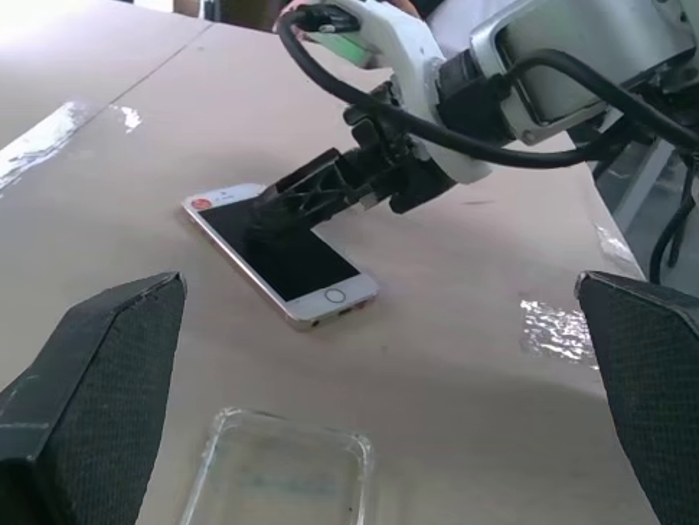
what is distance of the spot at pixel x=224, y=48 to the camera Its depth is about 52.2 cm.
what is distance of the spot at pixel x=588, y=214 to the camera Its depth is about 39.8 cm.
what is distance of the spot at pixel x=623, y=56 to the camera Its depth is about 20.1 cm.
